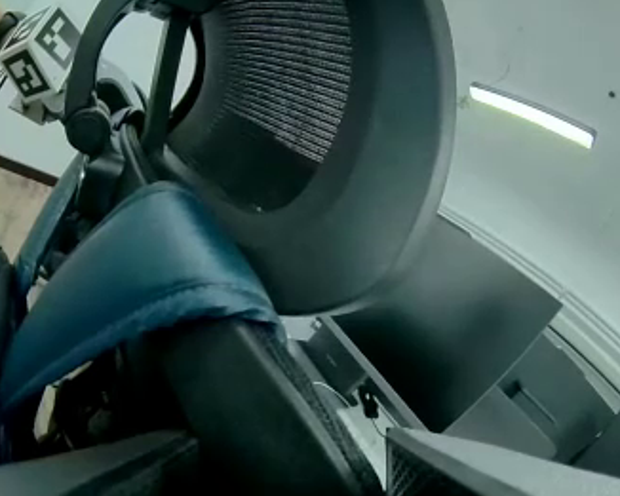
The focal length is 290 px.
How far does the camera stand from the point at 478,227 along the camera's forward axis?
9.716ft

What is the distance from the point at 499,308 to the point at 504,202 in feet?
10.287

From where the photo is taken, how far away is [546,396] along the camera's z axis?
57.3 centimetres

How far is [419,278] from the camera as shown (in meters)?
0.523

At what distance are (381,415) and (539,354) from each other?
446 millimetres

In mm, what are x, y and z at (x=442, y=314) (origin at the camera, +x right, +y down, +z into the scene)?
(232, 111, 469)

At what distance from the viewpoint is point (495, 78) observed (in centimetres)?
245.9

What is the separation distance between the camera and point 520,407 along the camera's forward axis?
0.583 m

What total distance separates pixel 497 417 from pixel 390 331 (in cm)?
38.0

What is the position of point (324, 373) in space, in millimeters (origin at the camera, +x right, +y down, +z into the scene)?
(35, 287, 618)

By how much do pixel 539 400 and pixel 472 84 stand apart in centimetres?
262.4

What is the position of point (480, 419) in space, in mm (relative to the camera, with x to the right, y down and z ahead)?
(411, 391, 553)

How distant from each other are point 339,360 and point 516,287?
384 mm

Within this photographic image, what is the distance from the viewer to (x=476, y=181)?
3.170 meters

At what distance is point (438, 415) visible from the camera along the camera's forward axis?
38.9 cm

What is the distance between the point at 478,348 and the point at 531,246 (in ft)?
9.699

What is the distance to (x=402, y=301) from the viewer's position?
519 millimetres

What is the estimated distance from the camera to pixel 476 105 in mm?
3033
